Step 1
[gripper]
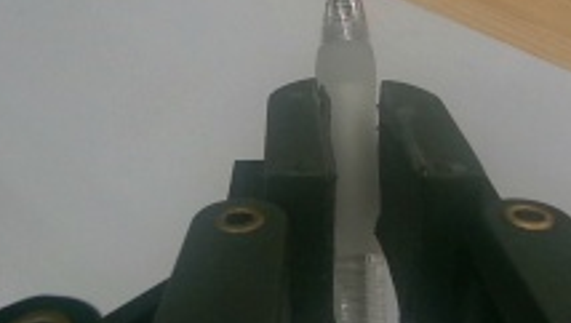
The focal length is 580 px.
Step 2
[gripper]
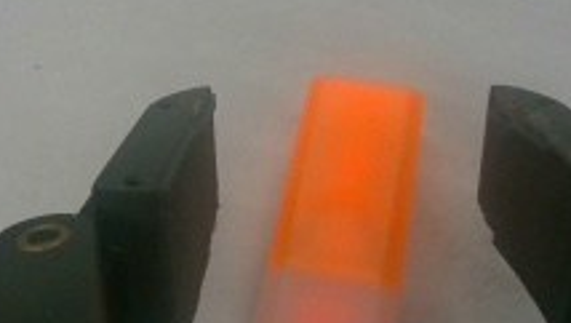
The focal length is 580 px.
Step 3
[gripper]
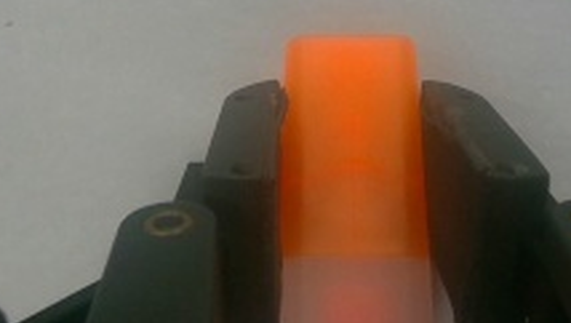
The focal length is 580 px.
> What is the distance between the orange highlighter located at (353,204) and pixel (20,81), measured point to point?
roughly 3.0 inches
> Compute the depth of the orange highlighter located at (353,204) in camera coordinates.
The orange highlighter located at (353,204) sits about 3.6 inches away.
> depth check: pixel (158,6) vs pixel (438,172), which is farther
Looks like pixel (158,6).
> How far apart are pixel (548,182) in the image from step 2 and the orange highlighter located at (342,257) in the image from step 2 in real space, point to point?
Somewhere around 1.5 inches.
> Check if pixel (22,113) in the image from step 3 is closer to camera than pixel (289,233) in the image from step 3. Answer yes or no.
No
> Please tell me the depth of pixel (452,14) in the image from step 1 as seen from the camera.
13.4 inches.
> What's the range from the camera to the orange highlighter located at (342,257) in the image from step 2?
Close to 4.1 inches.
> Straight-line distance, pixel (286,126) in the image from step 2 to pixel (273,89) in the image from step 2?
Just about 0.4 inches.
